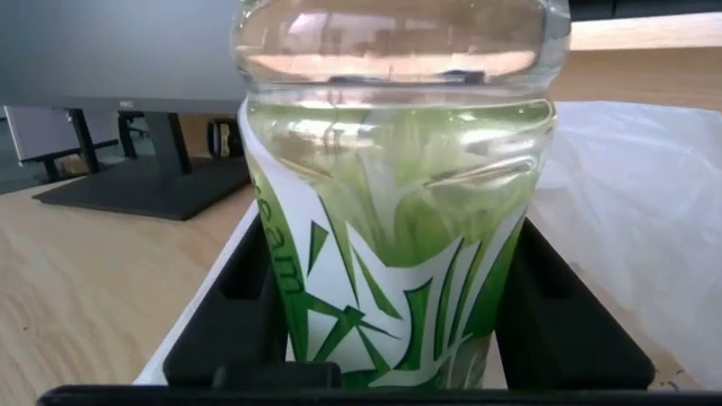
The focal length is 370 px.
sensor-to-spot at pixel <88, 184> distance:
0.48 metres
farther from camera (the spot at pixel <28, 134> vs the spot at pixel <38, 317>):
the spot at pixel <28, 134>
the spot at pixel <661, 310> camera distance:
0.17 metres
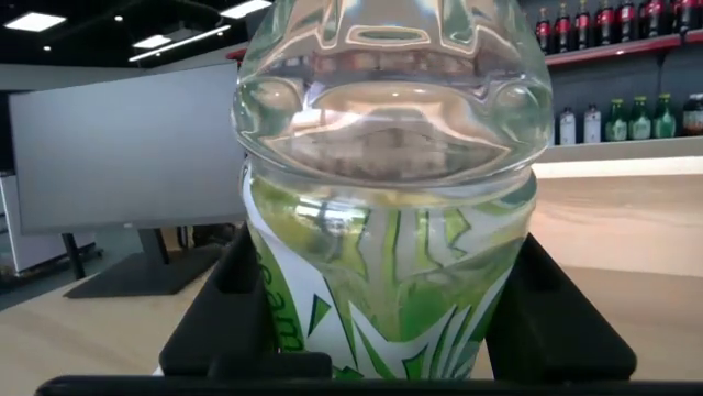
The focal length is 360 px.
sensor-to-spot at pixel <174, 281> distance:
0.64 metres
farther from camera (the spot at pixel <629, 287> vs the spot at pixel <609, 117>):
the spot at pixel <609, 117>
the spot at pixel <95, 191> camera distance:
0.68 metres
